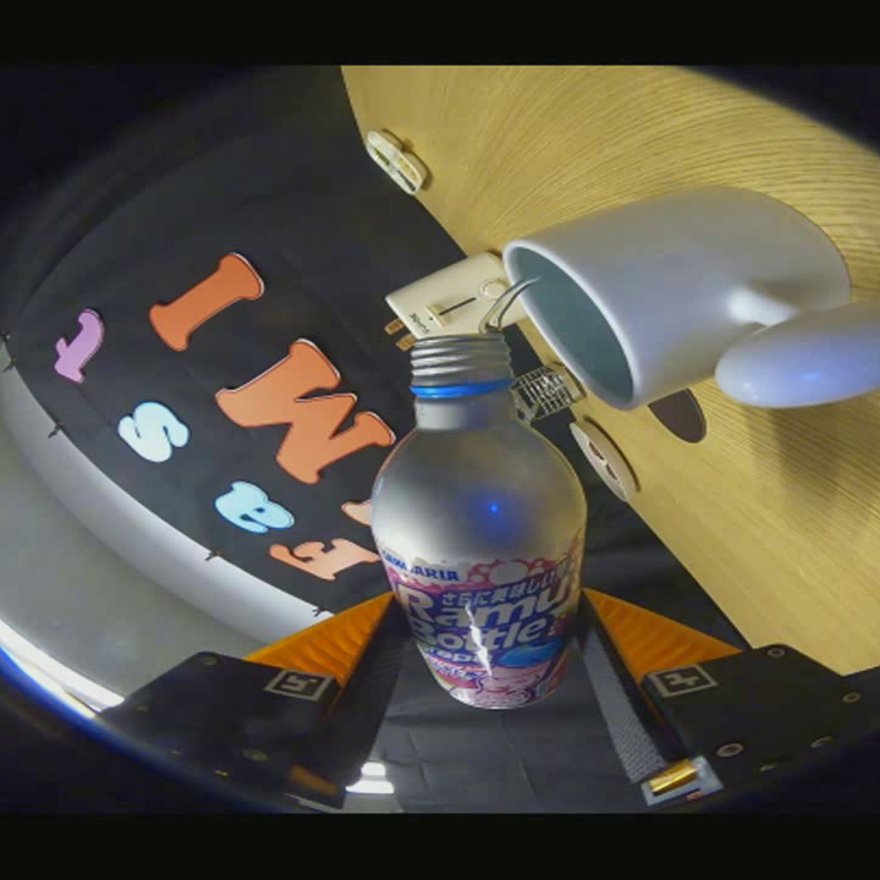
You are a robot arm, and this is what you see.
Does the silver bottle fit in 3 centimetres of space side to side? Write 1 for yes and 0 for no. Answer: 0
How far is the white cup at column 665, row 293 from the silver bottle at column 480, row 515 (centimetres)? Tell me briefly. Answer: Roughly 8.3 centimetres in a straight line.
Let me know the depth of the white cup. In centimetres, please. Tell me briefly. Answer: Approximately 9.0 centimetres.
